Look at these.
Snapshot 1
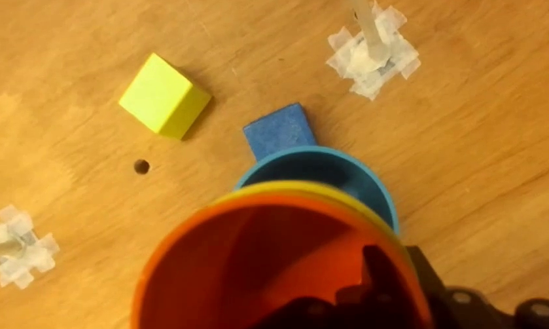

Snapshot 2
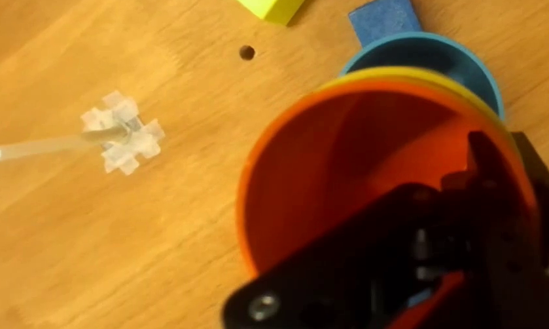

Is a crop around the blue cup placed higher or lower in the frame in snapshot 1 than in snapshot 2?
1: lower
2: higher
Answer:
1
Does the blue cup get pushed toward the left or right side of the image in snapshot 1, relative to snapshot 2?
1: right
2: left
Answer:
2
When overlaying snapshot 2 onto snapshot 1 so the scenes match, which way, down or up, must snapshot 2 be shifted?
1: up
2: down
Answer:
2
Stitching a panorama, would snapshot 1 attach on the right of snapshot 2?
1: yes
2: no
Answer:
1
